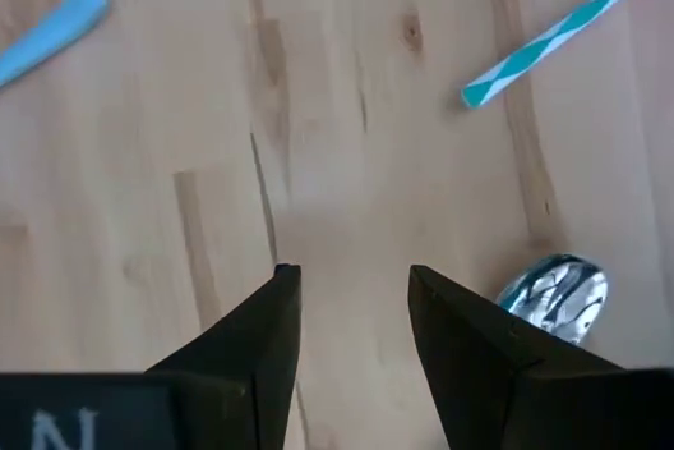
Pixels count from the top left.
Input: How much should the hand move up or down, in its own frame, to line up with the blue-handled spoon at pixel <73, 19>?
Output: 7.6 centimeters up
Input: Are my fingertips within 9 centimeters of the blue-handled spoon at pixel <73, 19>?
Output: no
